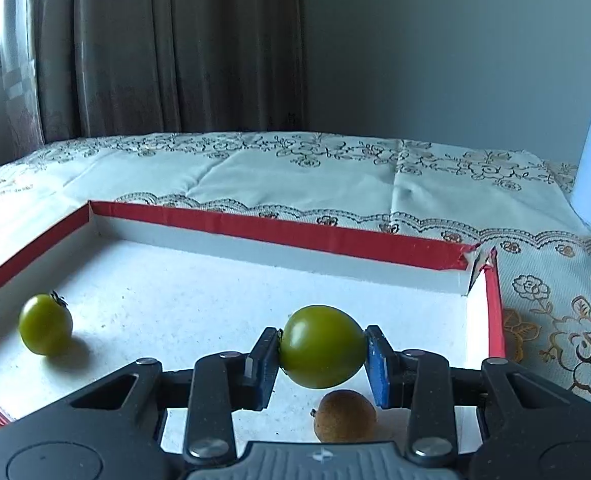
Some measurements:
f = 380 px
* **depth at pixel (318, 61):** 115.0 centimeters
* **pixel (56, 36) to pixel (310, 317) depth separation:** 47.2 centimeters
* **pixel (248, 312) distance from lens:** 22.2 centimeters
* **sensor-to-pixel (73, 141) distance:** 63.0 centimeters
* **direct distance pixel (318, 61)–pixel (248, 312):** 112.4 centimeters
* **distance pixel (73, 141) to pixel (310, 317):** 69.9 centimeters
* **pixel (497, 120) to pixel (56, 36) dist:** 110.0 centimeters
